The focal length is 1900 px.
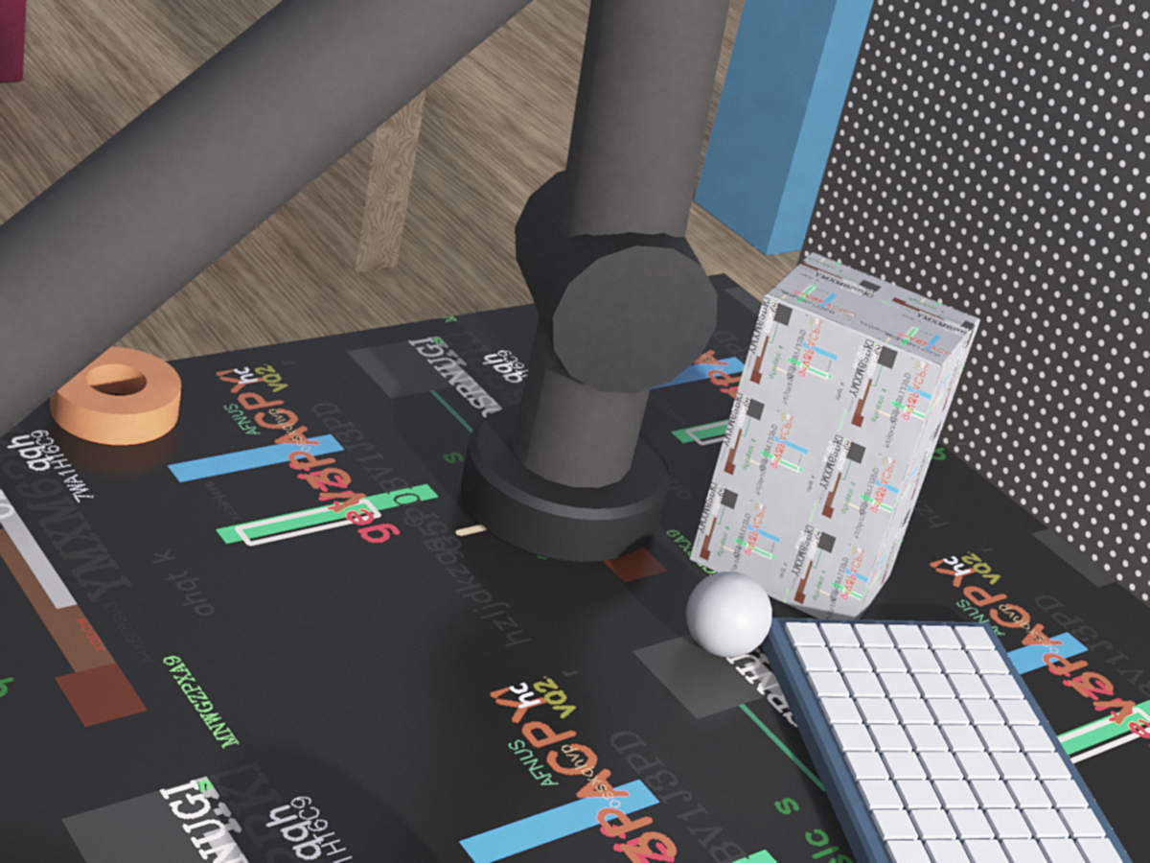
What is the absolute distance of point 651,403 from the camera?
1156mm

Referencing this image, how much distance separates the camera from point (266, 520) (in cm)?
98.0

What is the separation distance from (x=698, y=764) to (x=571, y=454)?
186mm

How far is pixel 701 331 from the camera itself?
0.944 meters

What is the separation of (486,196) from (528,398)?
6.156ft

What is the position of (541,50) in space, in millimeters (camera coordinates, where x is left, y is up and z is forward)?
(59, 678, 3385)

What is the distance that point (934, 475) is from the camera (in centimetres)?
115.1

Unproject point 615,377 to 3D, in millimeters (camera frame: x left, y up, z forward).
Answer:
(-20, 27, 948)

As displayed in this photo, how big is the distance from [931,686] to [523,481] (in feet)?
0.761

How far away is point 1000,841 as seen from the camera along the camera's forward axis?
86.1 cm

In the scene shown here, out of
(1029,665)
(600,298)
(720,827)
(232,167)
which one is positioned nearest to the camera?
(232,167)

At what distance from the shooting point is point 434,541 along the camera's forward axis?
993 millimetres

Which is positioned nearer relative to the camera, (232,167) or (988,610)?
(232,167)

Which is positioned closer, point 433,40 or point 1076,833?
point 433,40

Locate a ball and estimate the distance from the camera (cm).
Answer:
(728, 614), 93.2 cm

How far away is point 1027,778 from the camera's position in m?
0.901

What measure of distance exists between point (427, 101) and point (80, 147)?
2.023 feet

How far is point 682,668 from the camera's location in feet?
3.098
